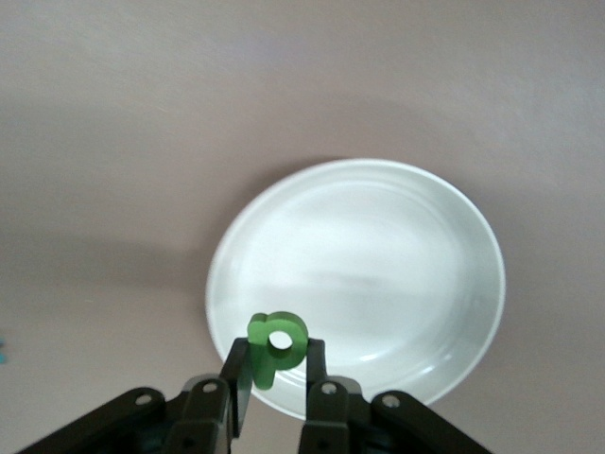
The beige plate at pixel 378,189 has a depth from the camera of 23 centimetres.
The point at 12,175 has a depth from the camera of 23 centimetres.
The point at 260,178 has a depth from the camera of 24 centimetres.
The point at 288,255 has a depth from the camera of 25 centimetres.
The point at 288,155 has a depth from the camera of 24 centimetres.
